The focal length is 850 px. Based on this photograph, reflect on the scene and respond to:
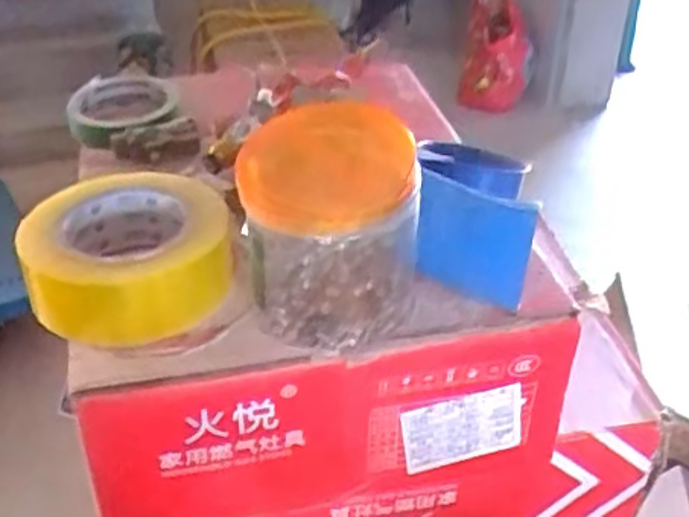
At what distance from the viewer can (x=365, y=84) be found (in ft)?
2.49

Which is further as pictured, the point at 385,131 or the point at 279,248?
the point at 279,248

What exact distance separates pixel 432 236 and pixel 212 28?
2.18 meters

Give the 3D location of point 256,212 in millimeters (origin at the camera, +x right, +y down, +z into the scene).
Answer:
(-47, -25, 454)

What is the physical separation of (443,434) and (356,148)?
0.19 m

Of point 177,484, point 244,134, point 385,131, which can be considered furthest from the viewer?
point 244,134

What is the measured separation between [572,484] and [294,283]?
28.9 cm

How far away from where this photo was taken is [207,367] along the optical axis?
48.3 centimetres

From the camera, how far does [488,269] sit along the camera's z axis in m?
0.53

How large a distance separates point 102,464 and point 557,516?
36.7 centimetres

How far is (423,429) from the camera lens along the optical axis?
543 millimetres

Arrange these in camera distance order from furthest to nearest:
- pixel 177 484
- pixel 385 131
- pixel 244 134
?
pixel 244 134 > pixel 177 484 > pixel 385 131

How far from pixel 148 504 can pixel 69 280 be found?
0.500 feet

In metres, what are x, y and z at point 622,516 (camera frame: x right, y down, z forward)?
(0.224, 0.208, 0.688)

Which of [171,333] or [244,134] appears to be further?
[244,134]

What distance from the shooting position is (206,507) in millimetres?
550

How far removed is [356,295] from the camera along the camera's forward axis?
19.98 inches

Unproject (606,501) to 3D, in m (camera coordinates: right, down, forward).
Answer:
(0.207, 0.192, 0.675)

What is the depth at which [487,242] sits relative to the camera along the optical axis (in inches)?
20.04

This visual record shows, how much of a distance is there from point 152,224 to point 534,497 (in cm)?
35.2

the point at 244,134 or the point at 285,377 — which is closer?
the point at 285,377

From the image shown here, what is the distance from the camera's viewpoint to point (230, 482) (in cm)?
54.3

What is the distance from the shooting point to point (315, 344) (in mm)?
492
